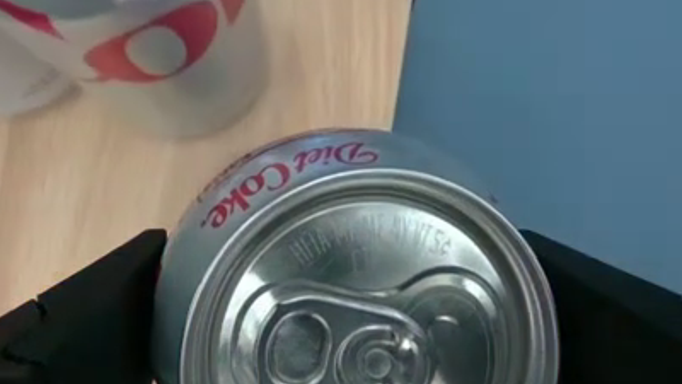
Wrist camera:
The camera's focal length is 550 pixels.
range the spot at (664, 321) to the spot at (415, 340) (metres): 0.03
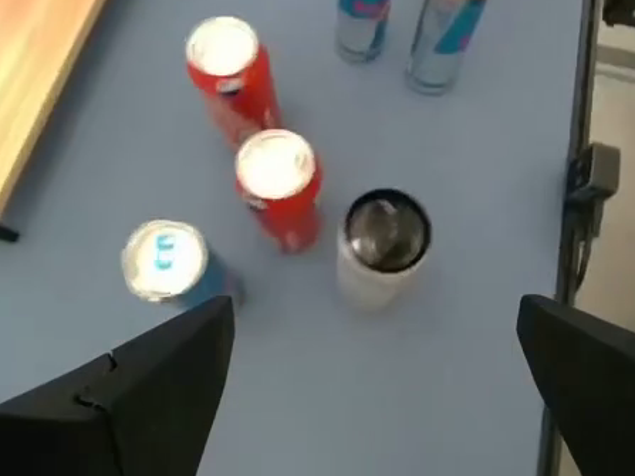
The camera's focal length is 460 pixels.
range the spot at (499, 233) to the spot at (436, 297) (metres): 0.09
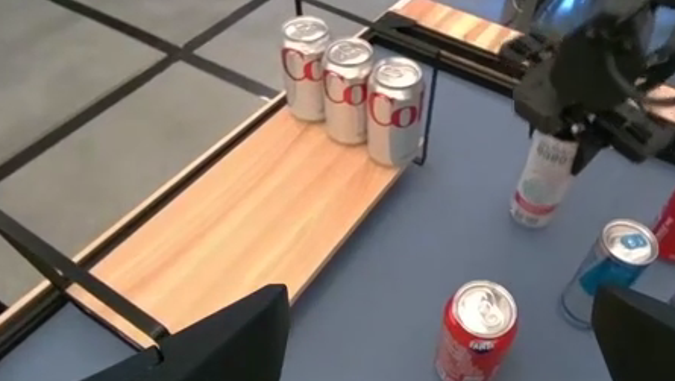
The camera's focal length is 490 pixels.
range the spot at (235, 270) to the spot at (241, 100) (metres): 1.65
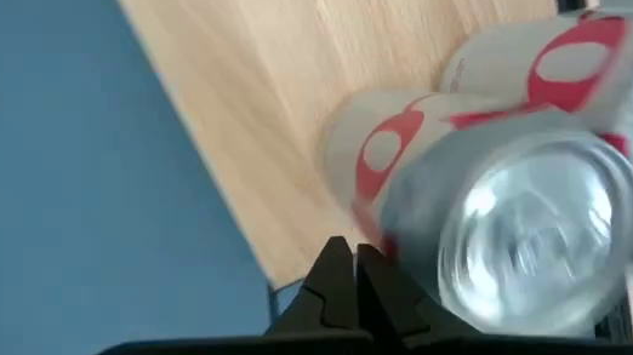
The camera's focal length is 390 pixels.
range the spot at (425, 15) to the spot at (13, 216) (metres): 0.26
